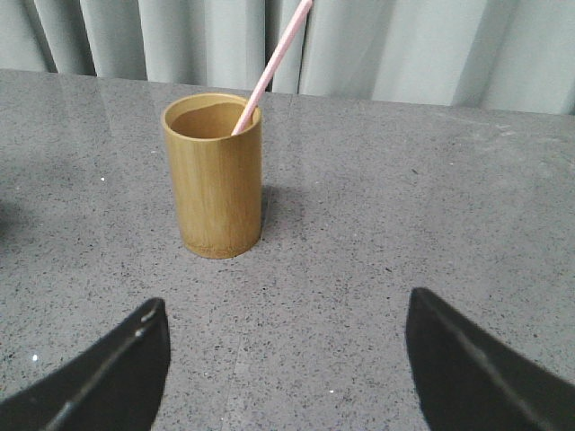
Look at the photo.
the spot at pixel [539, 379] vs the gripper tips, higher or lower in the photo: lower
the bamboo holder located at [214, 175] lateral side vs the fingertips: left
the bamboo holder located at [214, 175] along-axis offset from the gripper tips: 235 millimeters
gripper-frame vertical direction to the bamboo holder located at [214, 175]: down
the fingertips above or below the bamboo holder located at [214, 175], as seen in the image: below
